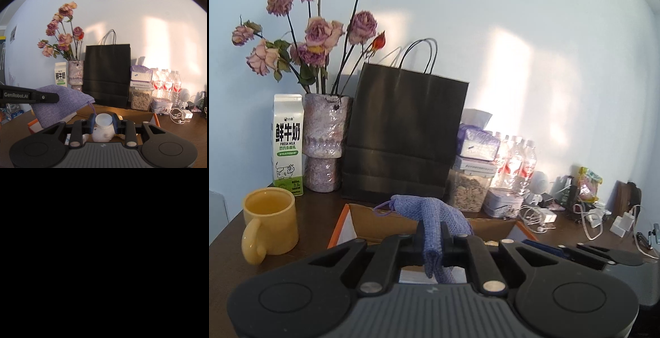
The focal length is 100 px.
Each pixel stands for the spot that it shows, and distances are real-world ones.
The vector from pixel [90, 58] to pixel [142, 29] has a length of 37 centimetres.
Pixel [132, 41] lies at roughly 50 centimetres from the camera.
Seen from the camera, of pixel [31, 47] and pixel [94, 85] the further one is pixel [31, 47].
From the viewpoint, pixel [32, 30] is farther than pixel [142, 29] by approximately 28 centimetres.
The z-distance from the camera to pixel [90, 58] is 51 centimetres.
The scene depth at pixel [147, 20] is 42 centimetres.
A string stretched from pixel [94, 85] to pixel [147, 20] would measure 53 centimetres.
